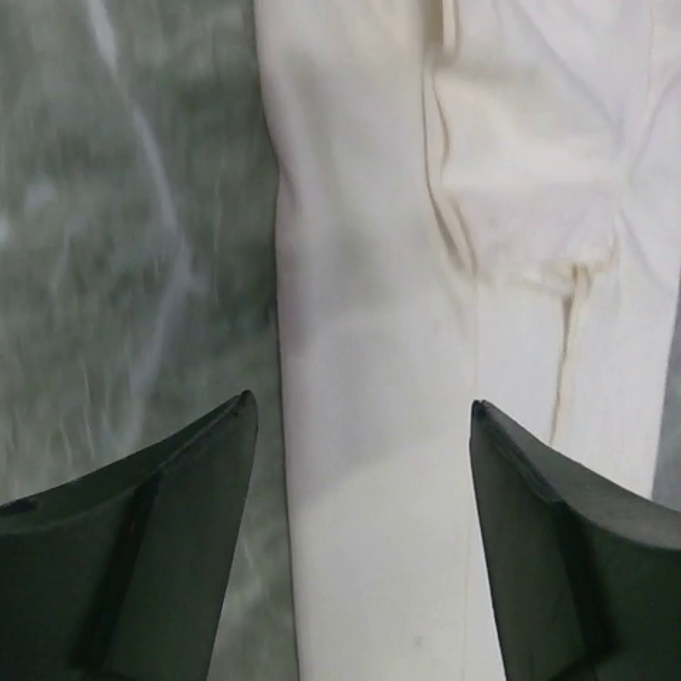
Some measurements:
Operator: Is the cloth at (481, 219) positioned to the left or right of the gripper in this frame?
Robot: right
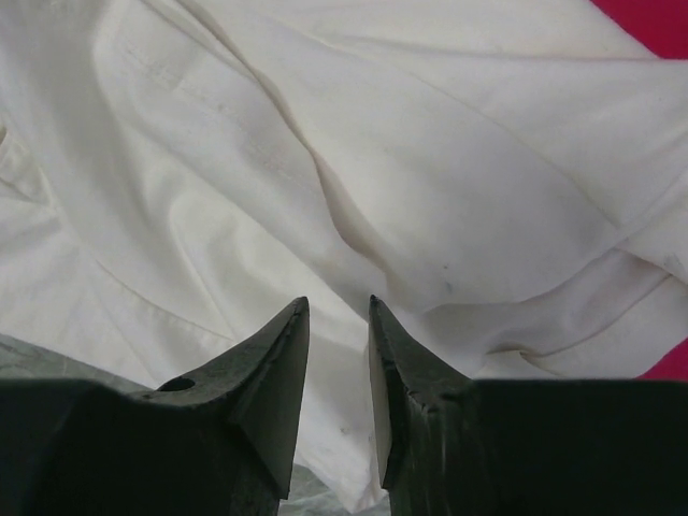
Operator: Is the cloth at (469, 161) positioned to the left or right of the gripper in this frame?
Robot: right
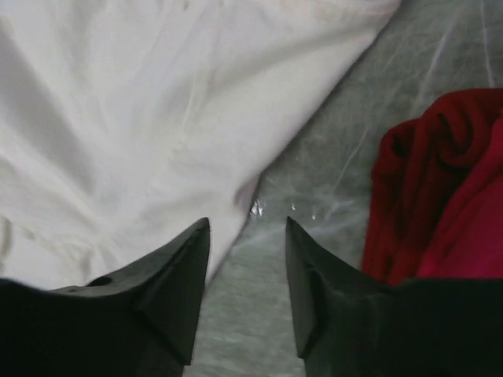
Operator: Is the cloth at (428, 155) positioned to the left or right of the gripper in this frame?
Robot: right
